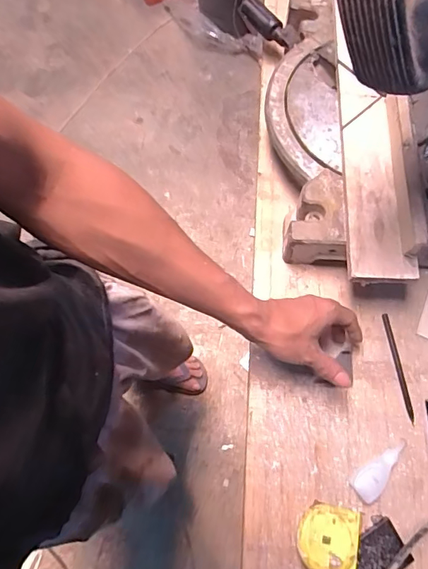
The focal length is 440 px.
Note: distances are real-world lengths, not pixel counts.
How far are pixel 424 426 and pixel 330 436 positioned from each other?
121 mm

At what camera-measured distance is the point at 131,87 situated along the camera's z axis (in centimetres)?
169.5

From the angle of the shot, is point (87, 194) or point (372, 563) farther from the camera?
point (372, 563)

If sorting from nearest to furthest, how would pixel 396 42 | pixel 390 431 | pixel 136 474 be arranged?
pixel 396 42 → pixel 390 431 → pixel 136 474

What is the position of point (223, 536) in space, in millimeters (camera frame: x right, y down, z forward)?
(42, 644, 1259)

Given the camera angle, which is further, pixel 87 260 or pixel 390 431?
pixel 390 431

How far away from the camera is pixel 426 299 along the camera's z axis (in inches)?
23.19

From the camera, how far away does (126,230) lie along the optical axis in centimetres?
38.8

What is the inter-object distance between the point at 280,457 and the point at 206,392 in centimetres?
80.8

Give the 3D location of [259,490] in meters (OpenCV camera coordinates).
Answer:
(0.060, 0.233, 0.547)

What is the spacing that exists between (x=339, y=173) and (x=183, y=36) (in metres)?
1.461

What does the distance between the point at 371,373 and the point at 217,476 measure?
0.848 m

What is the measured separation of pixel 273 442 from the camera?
0.560 meters

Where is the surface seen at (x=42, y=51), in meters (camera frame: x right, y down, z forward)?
(-0.675, -0.958, 1.766)

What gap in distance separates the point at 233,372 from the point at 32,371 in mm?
1015

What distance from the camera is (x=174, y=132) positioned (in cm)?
161.4

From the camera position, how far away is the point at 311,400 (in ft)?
1.871

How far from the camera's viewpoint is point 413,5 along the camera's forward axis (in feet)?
0.788

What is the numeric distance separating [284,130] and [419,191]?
213 millimetres

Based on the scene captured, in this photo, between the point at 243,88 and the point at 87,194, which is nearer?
the point at 87,194

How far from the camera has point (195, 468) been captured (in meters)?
1.309

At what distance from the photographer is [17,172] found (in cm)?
33.7

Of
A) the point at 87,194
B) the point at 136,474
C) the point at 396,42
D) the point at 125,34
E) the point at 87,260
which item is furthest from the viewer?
the point at 125,34
